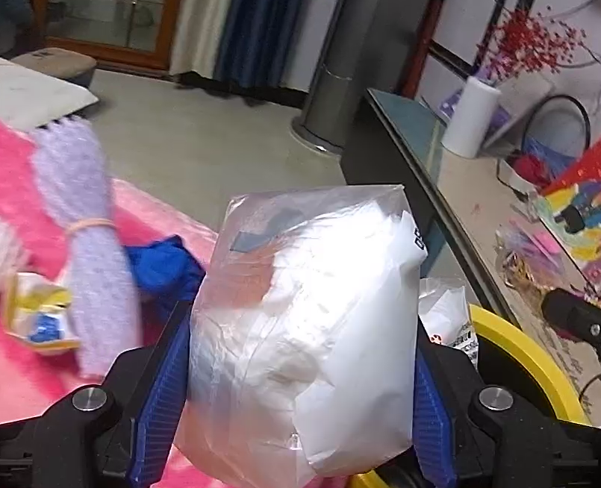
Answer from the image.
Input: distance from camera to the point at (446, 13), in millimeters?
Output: Close to 1766 mm.
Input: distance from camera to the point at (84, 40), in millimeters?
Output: Close to 2194 mm.
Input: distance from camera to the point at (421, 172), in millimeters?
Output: Close to 993 mm.
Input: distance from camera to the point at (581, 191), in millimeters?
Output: Close to 880 mm.
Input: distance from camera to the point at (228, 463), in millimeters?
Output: Close to 106 mm.
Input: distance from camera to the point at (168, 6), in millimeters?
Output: Close to 2059 mm.
